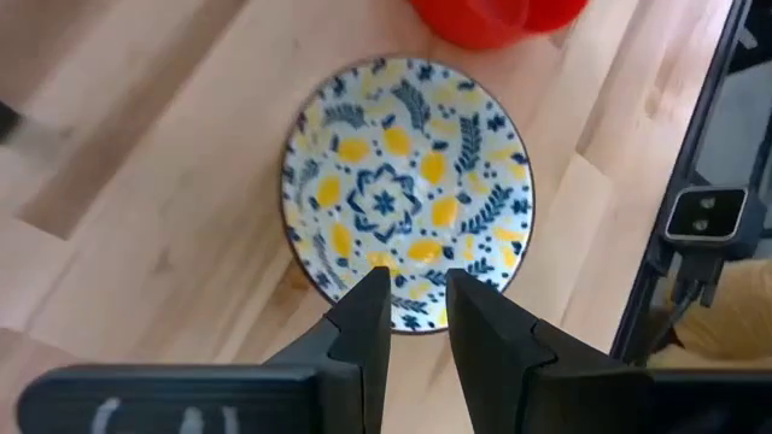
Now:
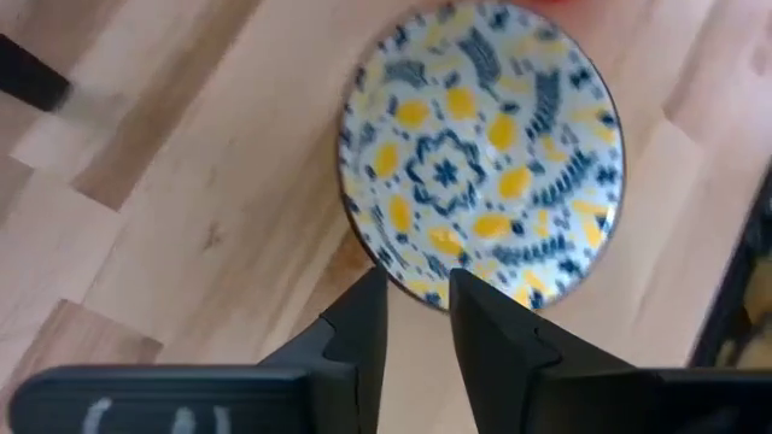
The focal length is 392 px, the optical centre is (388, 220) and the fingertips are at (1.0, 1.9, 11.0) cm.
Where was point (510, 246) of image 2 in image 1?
[441, 268]
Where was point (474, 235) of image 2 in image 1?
[409, 259]
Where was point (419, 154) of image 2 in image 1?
[359, 186]
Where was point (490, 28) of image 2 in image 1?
[418, 79]
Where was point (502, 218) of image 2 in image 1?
[434, 243]
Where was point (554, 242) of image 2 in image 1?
[478, 265]
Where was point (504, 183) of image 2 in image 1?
[435, 212]
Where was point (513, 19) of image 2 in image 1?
[437, 73]
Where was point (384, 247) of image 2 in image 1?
[324, 272]
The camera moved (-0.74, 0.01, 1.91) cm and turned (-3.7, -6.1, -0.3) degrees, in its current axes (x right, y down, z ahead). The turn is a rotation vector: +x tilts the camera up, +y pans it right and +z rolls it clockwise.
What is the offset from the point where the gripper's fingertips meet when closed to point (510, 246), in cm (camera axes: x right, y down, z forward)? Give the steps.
In image 1: (441, 268)
Lens distortion: small
Without the rotation = (441, 268) rotated by (3.7, 6.1, 0.3) degrees = (484, 244)
Parallax in x = 484 - 510 = -26 px
Pixels from centre = 484 - 388 = 96 px
Depth = (focal length × move right - pixels from centre × move ahead) / parallax = (392 × (-0.74) - 96 × 1.91) / (-26) = (-290.08 - 183.36) / (-26) = -473.44 / (-26) = 18.2 cm
Right of the camera = (x - centre x) × depth / focal length = (510 - 388) × 18.2 / 392 = 5.7 cm
Down from the camera = (y - centre y) × depth / focal length = (246 - 220) × 18.2 / 392 = 1.2 cm
Offset = (right, down, depth) - fingertips = (5.7, 1.2, 18.2) - (1.0, 1.9, 11.0) = (4.7, -0.7, 7.2) cm
Between the fingers? no
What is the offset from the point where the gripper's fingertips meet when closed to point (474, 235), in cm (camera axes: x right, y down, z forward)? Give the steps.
In image 1: (409, 259)
Lens distortion: small
Without the rotation = (409, 259) rotated by (3.7, 6.1, 0.3) degrees = (451, 234)
Parallax in x = 451 - 474 = -23 px
Pixels from centre = 451 - 388 = 63 px
Depth = (focal length × move right - pixels from centre × move ahead) / parallax = (392 × (-0.74) - 63 × 1.91) / (-23) = (-290.08 - 120.33) / (-23) = -410.41 / (-23) = 17.8 cm
Right of the camera = (x - centre x) × depth / focal length = (474 - 388) × 17.8 / 392 = 3.9 cm
Down from the camera = (y - centre y) × depth / focal length = (235 - 220) × 17.8 / 392 = 0.7 cm
Offset = (right, down, depth) - fingertips = (3.9, 0.7, 17.8) - (1.0, 1.9, 11.0) = (2.9, -1.2, 6.8) cm
Between the fingers? no
